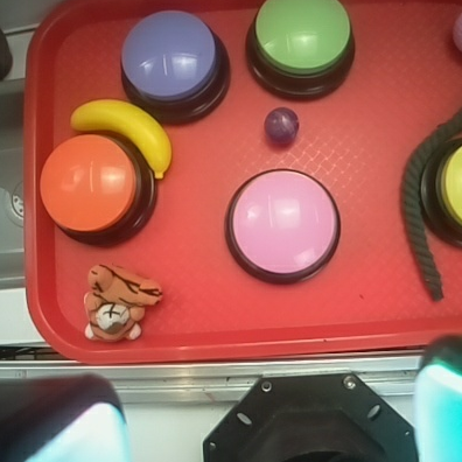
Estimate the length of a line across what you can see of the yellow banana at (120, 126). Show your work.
Actual size ≈ 7.8 cm
Edge pixels: (83, 104), (171, 157)
Size in the image = √((171 − 83)² + (157 − 104)²) = 103 px
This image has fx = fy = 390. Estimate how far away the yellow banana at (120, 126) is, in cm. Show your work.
Distance = focal length × actual size / size in the image = 390 × 7.8 / 103 = 29.5 cm
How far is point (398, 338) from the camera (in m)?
0.290
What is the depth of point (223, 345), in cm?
28.4
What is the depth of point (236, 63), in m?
0.313
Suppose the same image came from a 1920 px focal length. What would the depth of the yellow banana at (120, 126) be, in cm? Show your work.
Distance = focal length × actual size / size in the image = 1920 × 7.8 / 103 = 145.4 cm
